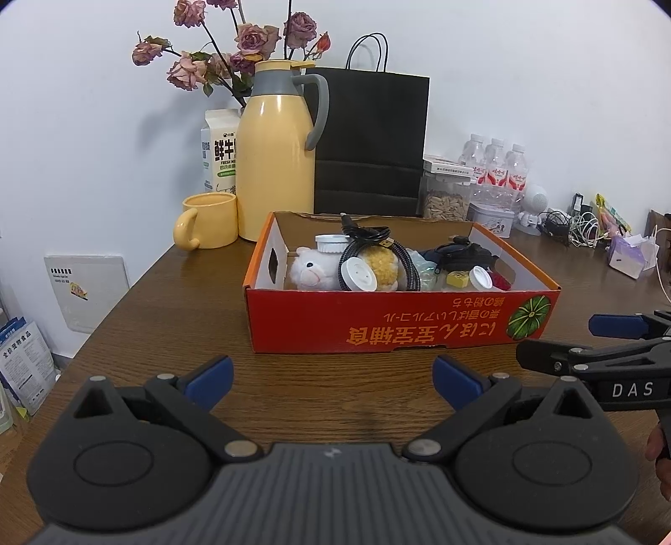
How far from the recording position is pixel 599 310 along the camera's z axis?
0.378 metres

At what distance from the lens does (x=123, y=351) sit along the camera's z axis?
0.262 m

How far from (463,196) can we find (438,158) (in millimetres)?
118

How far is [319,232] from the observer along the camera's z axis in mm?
462

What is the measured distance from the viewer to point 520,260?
35.4 cm

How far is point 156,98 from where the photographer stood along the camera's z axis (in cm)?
60.4

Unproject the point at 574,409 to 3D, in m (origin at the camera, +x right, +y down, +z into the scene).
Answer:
(0.074, 0.040, 0.069)

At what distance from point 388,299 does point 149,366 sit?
0.751ft

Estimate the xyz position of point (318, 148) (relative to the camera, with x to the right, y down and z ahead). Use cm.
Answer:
(-3.1, -26.5, 59.3)

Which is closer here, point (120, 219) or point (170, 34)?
point (170, 34)

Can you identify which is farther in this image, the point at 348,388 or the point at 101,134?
the point at 101,134

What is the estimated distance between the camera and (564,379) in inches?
3.14

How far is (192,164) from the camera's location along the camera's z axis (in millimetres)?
694

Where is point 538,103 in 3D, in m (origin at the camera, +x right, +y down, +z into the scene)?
(0.553, -0.477, 0.609)

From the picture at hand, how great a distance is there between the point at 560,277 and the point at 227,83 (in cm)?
77.8

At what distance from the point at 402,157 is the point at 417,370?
18.34 inches

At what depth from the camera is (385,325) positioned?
0.272 meters

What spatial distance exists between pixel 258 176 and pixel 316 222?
0.125 metres

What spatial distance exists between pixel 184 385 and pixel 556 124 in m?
0.984

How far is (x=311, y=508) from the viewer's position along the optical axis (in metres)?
0.042

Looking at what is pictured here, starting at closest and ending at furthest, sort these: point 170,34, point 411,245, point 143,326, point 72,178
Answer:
point 143,326 → point 411,245 → point 170,34 → point 72,178

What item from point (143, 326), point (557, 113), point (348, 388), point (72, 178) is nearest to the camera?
point (348, 388)

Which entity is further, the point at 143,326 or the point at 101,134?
the point at 101,134
